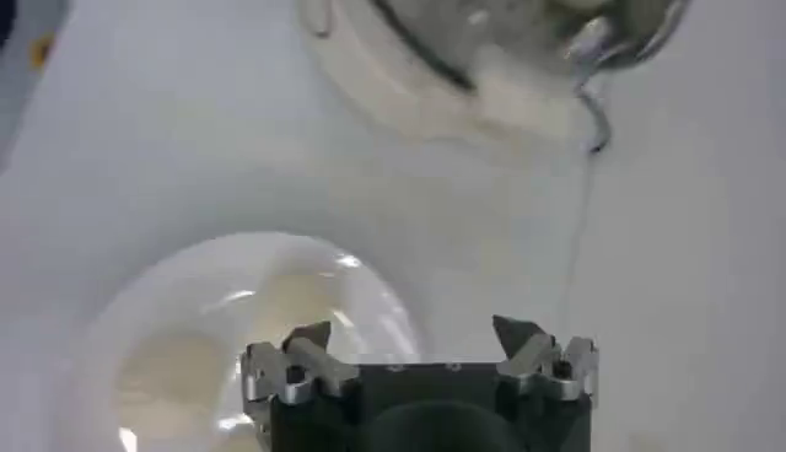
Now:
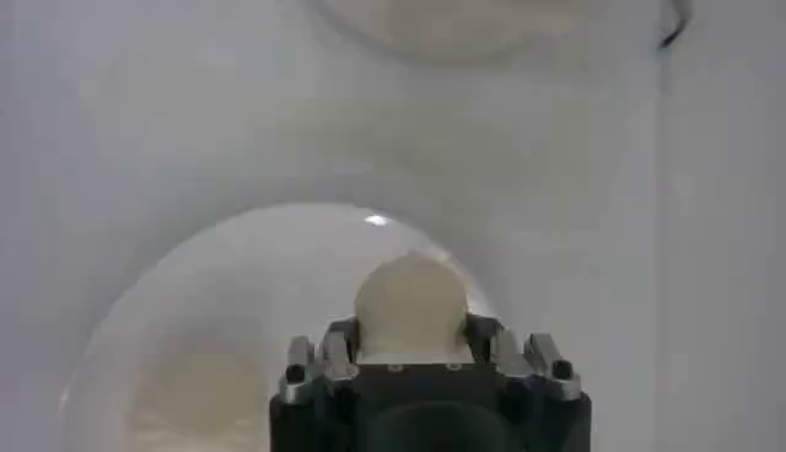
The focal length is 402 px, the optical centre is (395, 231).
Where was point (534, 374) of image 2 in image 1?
on the gripper
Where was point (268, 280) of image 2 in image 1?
[247, 290]
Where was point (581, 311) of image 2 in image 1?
[489, 353]
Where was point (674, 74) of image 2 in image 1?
[596, 177]
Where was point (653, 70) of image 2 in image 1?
[581, 171]
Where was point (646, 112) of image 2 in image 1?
[569, 203]
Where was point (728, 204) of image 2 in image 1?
[620, 286]
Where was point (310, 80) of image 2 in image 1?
[309, 137]
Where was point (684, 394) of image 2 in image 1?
hidden
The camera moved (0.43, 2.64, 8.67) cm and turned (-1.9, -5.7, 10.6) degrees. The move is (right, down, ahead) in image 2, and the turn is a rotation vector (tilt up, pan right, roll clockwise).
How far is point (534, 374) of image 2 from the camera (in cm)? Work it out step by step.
Match in image 1: it moves with the camera, so can't triangulate
Depth by eye ≈ 13.1 cm
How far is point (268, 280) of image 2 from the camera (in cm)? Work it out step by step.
Match in image 1: (247, 290)
Lens distortion: small
With the camera's turn undone = (247, 290) rotated by (1.9, 5.7, -10.6) degrees = (303, 297)
Parallax in x = 303 - 268 = 35 px
Pixels from centre = 303 - 395 = -92 px
Depth = (focal length × move right - pixels from centre × move ahead) / parallax = (402 × 0.43 - (-92) × 8.67) / 35 = (172.86 - (-797.64)) / 35 = 970.5 / 35 = 27.7 cm
